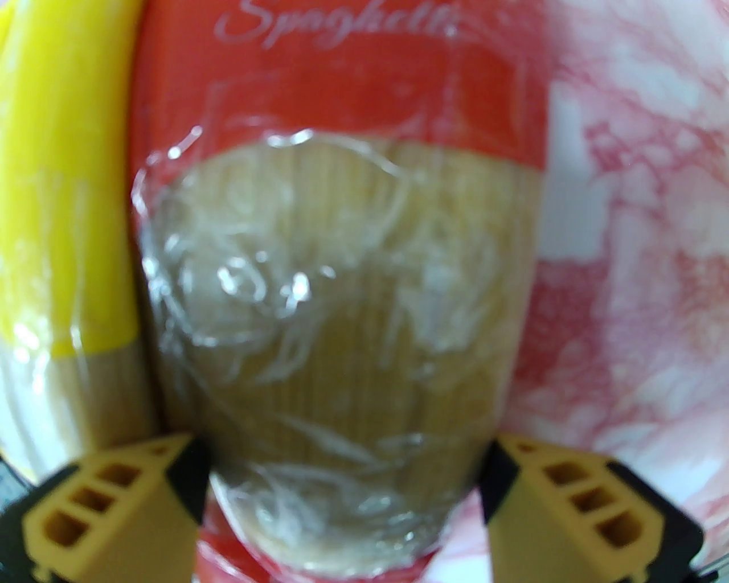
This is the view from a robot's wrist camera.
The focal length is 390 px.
### What is the distance between the camera and the spot at pixel (145, 275)?
7 cm

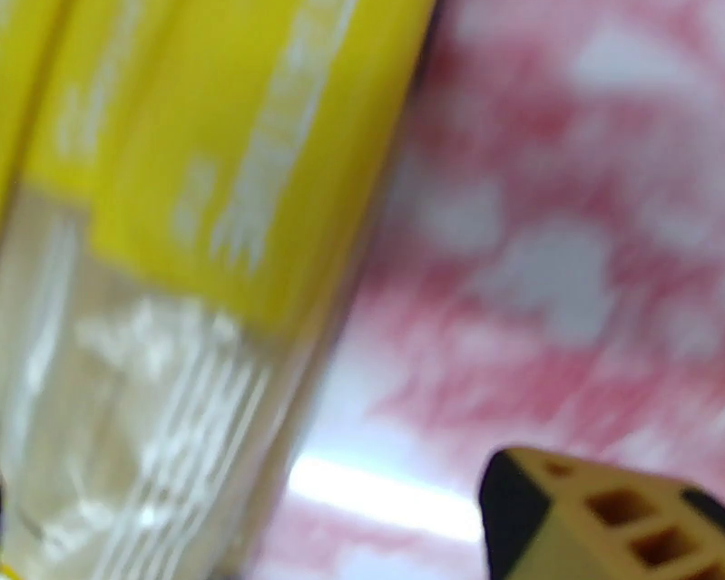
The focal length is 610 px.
### What is the distance between the camera and the spot at pixel (201, 374)?
17 cm

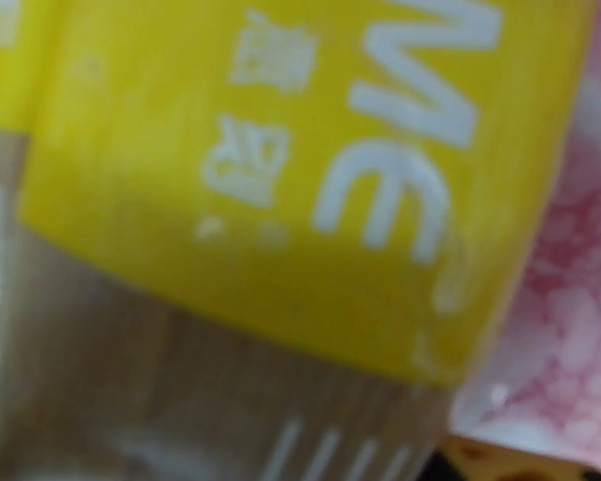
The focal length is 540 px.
### What is the distance between the camera and the spot at pixel (383, 479)?
7 cm

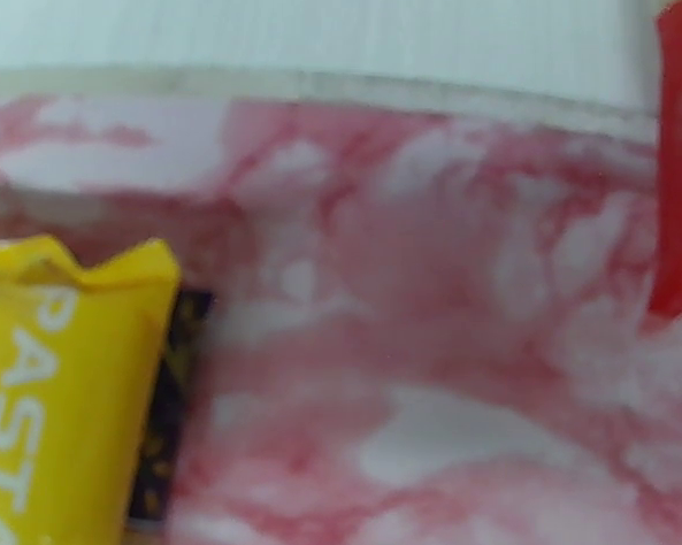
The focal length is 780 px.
### What is the distance between the camera and the spot at pixel (636, 239)?
24 cm

